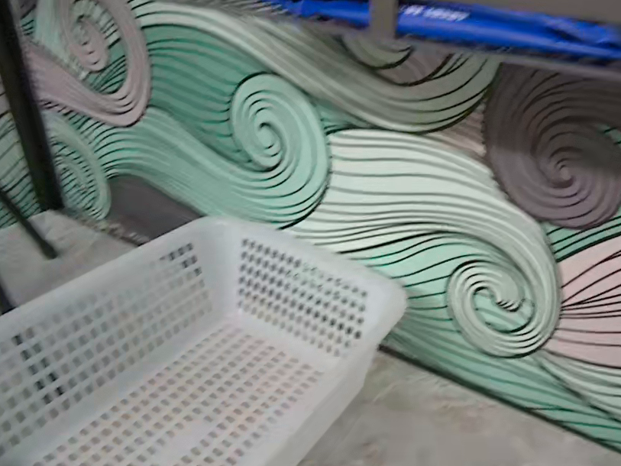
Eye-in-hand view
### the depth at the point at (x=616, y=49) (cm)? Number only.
24.7

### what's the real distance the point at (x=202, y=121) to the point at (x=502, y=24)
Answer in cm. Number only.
44.9

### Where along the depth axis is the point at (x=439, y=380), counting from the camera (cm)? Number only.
52.9

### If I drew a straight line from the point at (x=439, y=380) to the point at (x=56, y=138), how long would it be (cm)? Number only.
64.9

